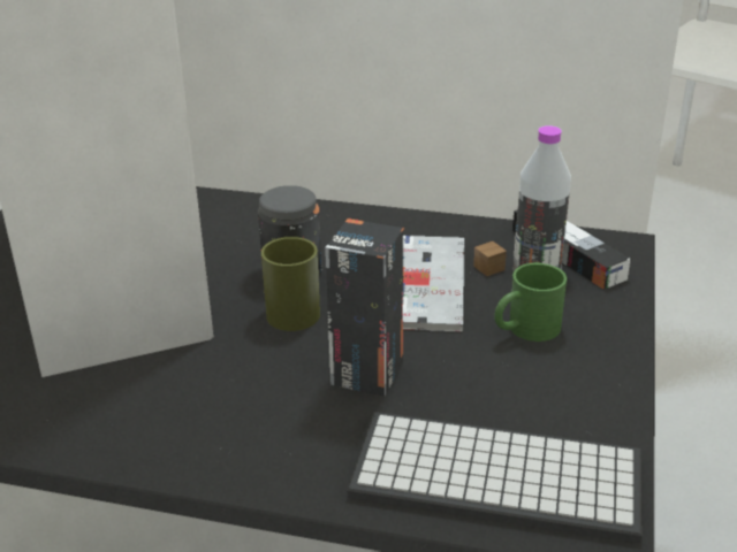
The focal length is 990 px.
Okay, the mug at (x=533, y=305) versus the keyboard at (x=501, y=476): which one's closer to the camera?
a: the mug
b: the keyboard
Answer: b
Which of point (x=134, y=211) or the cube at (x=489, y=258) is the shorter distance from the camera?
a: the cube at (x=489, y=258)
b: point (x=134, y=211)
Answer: b
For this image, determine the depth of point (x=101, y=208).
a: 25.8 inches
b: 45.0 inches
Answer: b
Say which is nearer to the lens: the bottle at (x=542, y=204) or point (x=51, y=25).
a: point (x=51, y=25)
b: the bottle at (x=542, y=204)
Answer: a
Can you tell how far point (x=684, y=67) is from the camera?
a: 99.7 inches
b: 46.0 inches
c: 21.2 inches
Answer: a
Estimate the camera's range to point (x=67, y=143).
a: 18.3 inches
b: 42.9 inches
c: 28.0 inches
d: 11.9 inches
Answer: b
